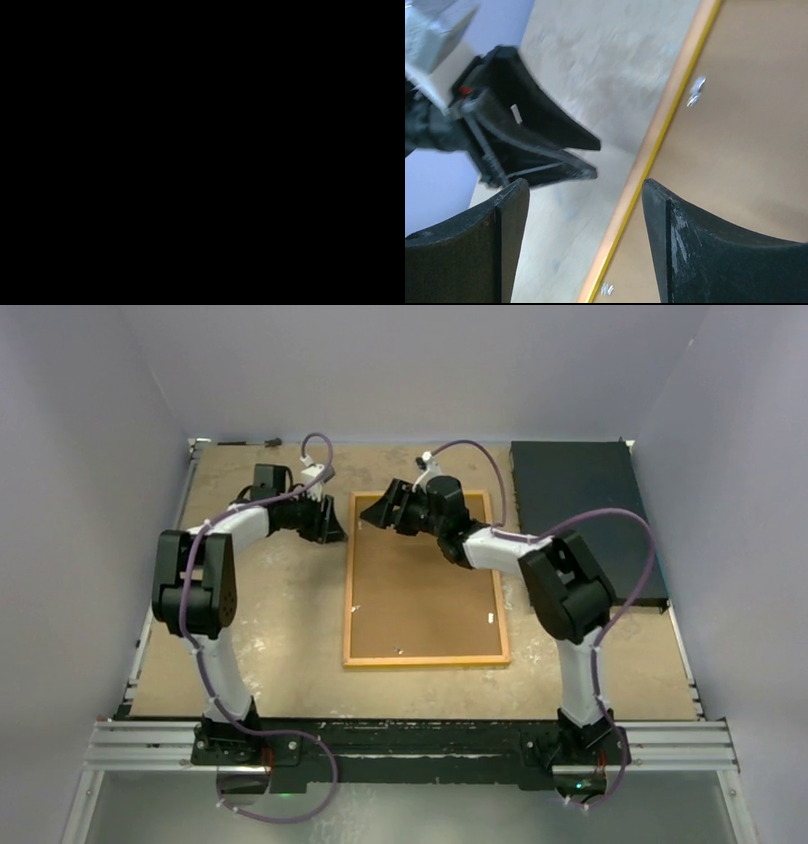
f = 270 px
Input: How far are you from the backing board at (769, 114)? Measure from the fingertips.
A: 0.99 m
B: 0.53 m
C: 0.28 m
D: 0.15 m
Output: D
